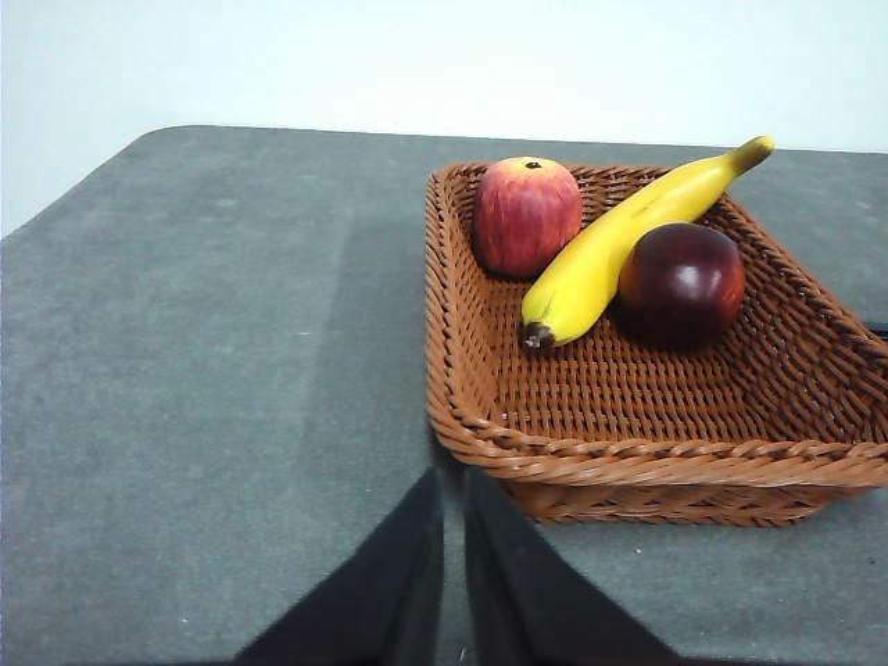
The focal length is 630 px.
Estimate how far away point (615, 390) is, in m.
0.32
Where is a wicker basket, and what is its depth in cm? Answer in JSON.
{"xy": [625, 459], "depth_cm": 20.7}
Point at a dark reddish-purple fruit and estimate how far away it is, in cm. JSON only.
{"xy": [681, 283], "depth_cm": 31.8}
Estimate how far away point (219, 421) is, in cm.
29.8
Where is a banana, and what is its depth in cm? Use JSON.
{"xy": [611, 249], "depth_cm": 35.7}
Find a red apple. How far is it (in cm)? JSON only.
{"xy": [527, 214], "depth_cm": 37.0}
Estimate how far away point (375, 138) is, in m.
0.68
